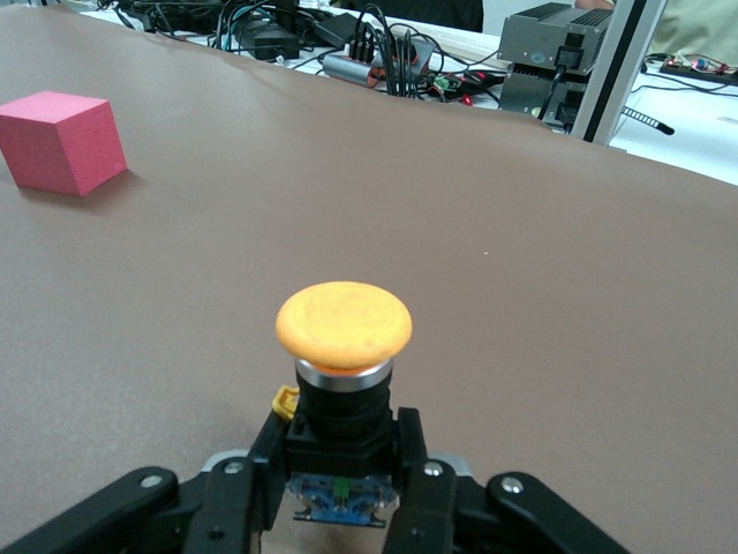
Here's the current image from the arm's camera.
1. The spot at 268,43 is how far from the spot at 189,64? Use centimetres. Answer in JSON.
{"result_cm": 16}
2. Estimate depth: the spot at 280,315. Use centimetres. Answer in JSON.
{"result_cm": 13}
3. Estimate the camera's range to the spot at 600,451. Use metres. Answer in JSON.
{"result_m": 0.21}
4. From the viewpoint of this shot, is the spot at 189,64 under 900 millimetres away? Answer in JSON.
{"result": true}
